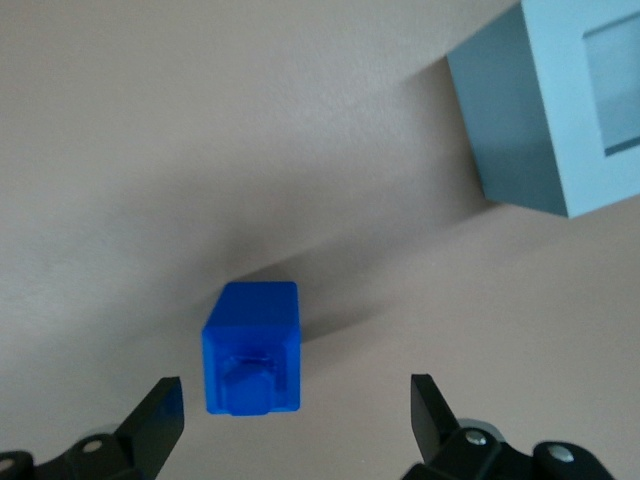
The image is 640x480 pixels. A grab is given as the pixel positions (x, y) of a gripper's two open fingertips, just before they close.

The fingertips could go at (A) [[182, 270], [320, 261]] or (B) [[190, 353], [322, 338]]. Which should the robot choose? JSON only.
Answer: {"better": "B", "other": "misses"}

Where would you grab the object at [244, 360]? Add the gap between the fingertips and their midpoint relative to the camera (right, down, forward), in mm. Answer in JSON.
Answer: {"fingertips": [[189, 354], [321, 350]], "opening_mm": 67, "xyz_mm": [-35, 58, 198]}

